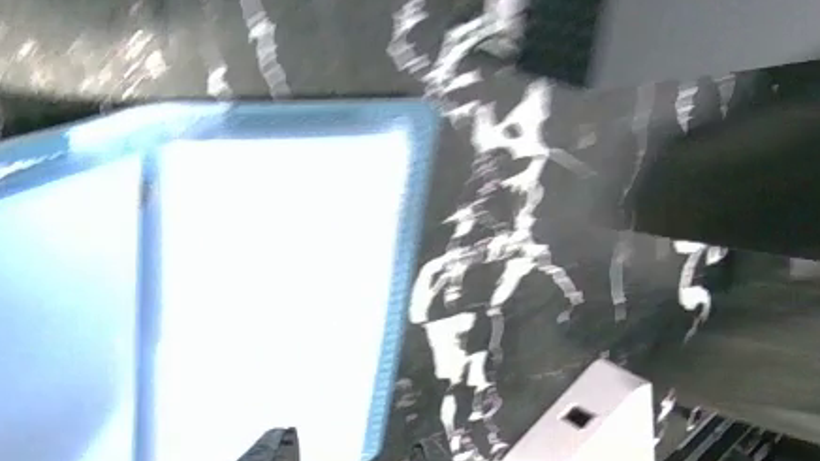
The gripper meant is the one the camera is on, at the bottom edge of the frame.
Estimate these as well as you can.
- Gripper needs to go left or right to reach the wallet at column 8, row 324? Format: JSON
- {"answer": "left"}
